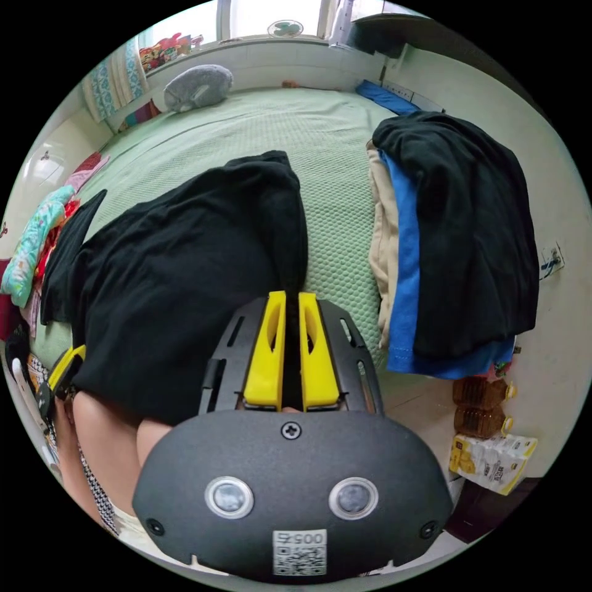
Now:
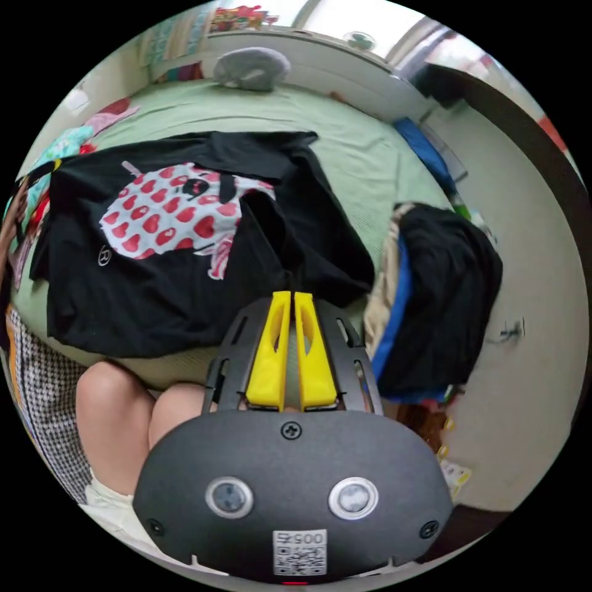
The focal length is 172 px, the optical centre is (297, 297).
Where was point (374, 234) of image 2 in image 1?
[355, 171]
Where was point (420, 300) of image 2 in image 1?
[430, 188]
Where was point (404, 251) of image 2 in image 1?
[390, 161]
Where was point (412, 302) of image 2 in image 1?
[421, 201]
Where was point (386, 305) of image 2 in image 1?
[392, 232]
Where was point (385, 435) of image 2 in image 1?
on the gripper
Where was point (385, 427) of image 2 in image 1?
on the gripper
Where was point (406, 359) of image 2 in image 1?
[449, 287]
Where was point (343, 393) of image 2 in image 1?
on the gripper
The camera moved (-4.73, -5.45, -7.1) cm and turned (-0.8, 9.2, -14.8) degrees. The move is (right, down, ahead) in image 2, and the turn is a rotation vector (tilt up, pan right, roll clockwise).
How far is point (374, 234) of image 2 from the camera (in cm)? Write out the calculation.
In image 1: (355, 171)
Lens distortion: too large to triangulate
Depth ≈ 31.2 cm
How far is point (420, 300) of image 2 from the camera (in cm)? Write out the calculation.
In image 1: (430, 188)
Lens distortion: too large to triangulate
Depth ≈ 16.6 cm
